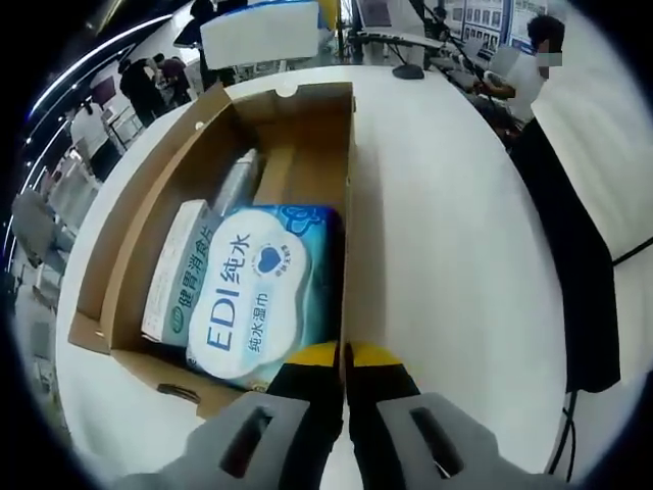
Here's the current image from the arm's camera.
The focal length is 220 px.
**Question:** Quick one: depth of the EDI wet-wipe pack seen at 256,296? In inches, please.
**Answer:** 4.4

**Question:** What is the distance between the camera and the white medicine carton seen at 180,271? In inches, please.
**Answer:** 4.8

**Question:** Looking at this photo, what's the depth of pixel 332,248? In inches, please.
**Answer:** 5.6

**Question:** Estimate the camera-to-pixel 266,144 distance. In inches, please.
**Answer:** 10.0

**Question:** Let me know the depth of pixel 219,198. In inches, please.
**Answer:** 7.5

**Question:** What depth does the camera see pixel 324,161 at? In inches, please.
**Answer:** 9.6

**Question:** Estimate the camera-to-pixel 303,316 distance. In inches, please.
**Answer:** 4.4

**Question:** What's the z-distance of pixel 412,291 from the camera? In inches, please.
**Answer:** 6.8

